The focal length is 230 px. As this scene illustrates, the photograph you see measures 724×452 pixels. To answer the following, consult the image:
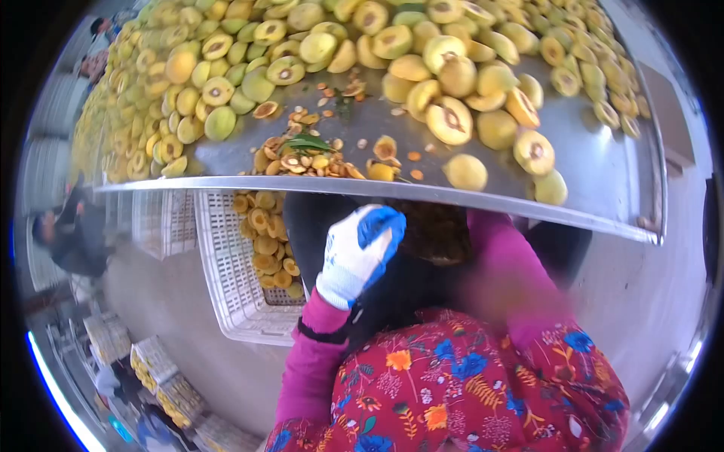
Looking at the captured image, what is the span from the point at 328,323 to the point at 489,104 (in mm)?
371

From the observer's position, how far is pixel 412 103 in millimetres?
292

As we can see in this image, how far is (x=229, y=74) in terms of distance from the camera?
33.3 cm

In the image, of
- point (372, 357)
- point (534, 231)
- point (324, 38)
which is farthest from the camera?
point (534, 231)

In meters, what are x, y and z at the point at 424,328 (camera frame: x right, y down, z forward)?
(0.074, 0.127, 0.279)

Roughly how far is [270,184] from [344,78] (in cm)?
22.8

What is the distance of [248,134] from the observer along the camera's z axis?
0.39 metres

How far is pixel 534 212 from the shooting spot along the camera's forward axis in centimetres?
27.5

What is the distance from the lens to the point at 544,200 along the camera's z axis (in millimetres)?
288

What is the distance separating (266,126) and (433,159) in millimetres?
313

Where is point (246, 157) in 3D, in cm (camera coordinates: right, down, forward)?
(-23.5, -14.1, 38.6)

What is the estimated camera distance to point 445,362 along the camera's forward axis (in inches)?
8.40

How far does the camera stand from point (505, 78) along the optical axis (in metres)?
0.24

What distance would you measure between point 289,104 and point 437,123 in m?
0.27

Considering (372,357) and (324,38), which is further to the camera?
(324,38)

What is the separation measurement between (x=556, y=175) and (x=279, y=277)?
0.86 meters

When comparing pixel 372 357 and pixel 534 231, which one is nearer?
pixel 372 357

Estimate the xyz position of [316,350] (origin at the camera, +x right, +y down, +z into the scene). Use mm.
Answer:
(-63, 147, 252)

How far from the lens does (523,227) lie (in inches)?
17.31

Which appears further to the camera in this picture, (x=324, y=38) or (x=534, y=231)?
(x=534, y=231)

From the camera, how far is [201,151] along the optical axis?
1.320 feet

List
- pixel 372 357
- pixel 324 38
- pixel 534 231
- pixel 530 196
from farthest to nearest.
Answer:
pixel 534 231 > pixel 530 196 > pixel 324 38 > pixel 372 357

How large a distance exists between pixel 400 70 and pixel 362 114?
0.322ft
